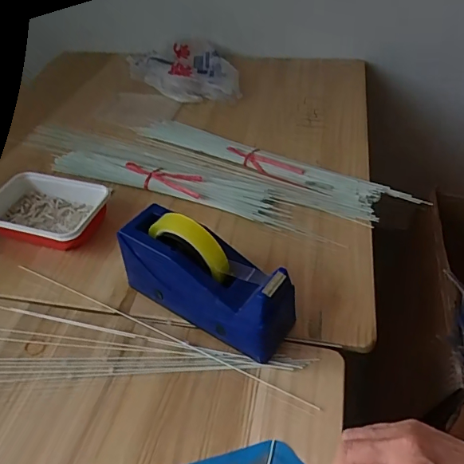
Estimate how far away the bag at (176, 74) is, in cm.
99.0
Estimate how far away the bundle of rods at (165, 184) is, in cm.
71.0
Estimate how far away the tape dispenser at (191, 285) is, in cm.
49.4
